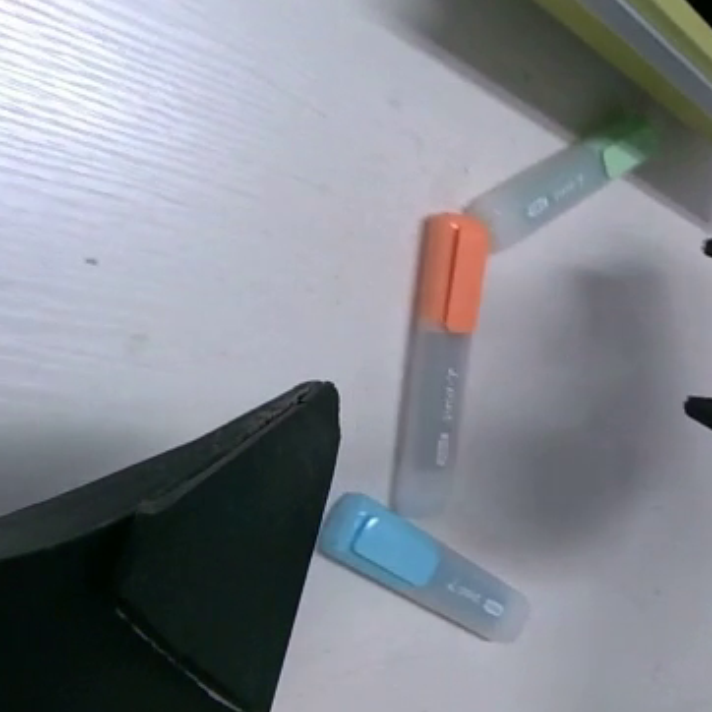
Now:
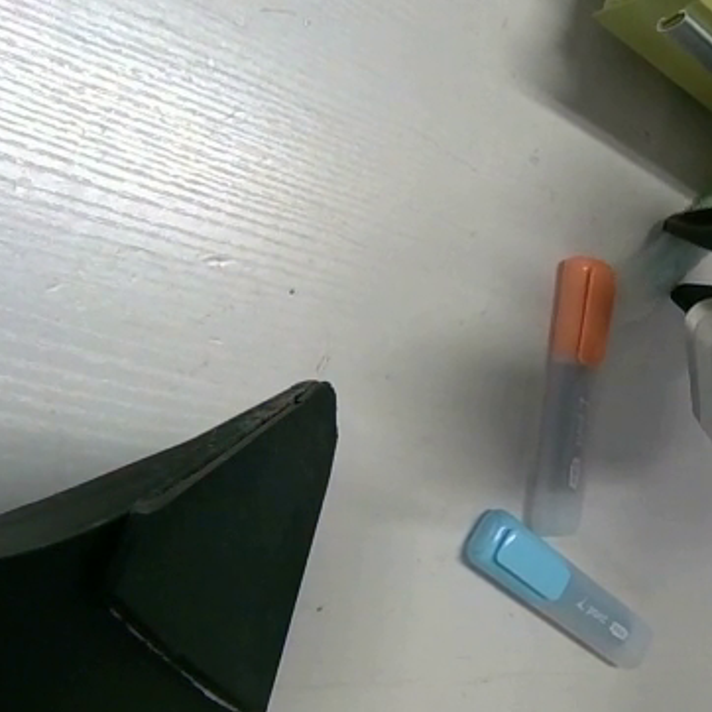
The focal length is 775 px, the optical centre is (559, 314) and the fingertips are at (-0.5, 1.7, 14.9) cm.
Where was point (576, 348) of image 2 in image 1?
[444, 315]
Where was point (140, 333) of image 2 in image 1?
out of view
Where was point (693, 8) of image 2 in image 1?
out of view
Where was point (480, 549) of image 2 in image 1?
[336, 539]
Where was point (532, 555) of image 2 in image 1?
[395, 540]
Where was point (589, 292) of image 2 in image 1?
[458, 252]
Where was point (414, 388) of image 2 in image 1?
[252, 366]
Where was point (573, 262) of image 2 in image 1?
[440, 219]
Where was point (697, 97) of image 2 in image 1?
[579, 35]
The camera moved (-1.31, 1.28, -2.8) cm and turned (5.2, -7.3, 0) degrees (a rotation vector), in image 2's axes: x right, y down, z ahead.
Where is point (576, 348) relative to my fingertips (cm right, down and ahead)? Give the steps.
In image 1: (444, 315)
Lens distortion: small
With the camera's turn undone = (444, 315) rotated by (-5.2, 7.3, 0) degrees = (543, 385)
Parallax in y = 385 - 348 = 37 px
Pixels from centre = 385 - 314 = 71 px
Depth = (focal length * move down - pixels from centre * move ahead) / parallax = (775 * 1.28 - 71 * (-2.8)) / 37 = (992 - (-198.8)) / 37 = 1190.8 / 37 = 32.2 cm
Right of the camera = (x - centre x) * depth / focal length = (576 - 559) * 32.2 / 775 = 0.7 cm
Down from the camera = (y - centre y) * depth / focal length = (348 - 314) * 32.2 / 775 = 1.4 cm
Offset = (right, down, depth) - fingertips = (0.7, 1.4, 32.2) - (-0.5, 1.7, 14.9) = (1.2, -0.3, 17.3) cm
Is that point where the fingertips would close? no
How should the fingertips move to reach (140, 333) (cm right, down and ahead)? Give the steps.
In image 1: out of view, so can't triangulate
Depth ≈ 22.6 cm
Right of the camera = (x - centre x) * depth / focal length = (140 - 559) * 22.6 / 775 = -12.2 cm
Down from the camera = (y - centre y) * depth / focal length = (333 - 314) * 22.6 / 775 = 0.6 cm
Offset = (right, down, depth) - fingertips = (-12.2, 0.6, 22.6) - (-0.5, 1.7, 14.9) = (-11.7, -1.1, 7.7) cm
Is that point where the fingertips would close? no
